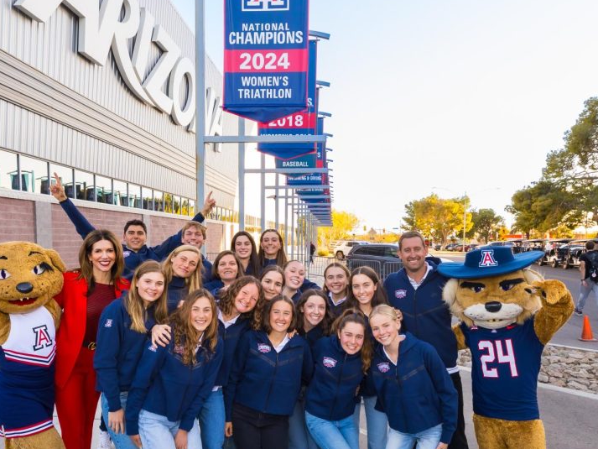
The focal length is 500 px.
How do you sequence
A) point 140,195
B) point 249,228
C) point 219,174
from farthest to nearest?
1. point 249,228
2. point 219,174
3. point 140,195

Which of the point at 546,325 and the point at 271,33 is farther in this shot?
the point at 271,33

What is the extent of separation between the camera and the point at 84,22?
12.5 metres

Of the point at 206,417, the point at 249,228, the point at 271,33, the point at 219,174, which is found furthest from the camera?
the point at 249,228

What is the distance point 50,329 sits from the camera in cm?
269

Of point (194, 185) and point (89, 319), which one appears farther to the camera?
point (194, 185)

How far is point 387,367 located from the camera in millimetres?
3069

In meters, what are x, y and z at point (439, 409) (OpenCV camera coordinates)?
(0.84, 1.13, 3.05)

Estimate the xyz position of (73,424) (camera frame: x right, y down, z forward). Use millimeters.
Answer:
(-1351, 1193, 2812)

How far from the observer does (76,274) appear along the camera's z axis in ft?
10.3

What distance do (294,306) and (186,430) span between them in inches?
41.3

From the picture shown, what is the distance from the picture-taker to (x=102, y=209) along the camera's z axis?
14.2 m

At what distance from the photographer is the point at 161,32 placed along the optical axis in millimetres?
18425

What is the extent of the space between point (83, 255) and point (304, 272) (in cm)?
177

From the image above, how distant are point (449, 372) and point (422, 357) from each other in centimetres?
48

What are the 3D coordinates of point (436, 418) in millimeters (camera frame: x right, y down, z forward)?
(816, 1167, 3019)

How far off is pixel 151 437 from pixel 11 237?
29.5 ft

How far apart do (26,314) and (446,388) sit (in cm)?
248

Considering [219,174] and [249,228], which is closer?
[219,174]

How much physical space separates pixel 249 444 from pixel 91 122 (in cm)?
1278

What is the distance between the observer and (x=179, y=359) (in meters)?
2.68

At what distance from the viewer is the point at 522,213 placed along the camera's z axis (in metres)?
46.1

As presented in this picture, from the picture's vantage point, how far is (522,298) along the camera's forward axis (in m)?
3.24
